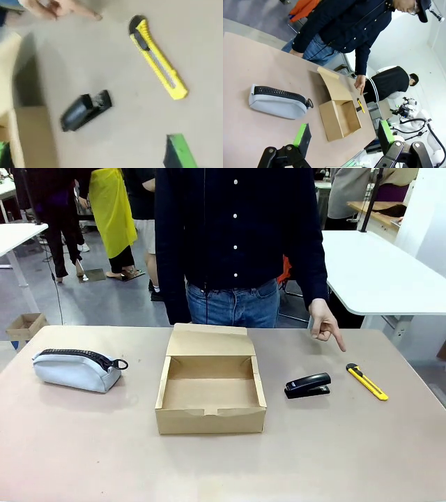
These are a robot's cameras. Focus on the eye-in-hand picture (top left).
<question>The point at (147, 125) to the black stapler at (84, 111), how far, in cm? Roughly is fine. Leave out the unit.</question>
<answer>10</answer>
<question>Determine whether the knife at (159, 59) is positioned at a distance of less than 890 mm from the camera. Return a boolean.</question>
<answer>true</answer>
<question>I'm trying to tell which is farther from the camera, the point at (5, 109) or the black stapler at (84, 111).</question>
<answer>point at (5, 109)</answer>
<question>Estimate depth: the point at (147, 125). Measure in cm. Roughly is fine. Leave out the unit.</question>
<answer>44</answer>
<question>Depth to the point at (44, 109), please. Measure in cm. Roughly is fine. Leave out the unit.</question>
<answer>63</answer>
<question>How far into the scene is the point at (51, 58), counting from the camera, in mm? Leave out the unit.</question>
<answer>622</answer>
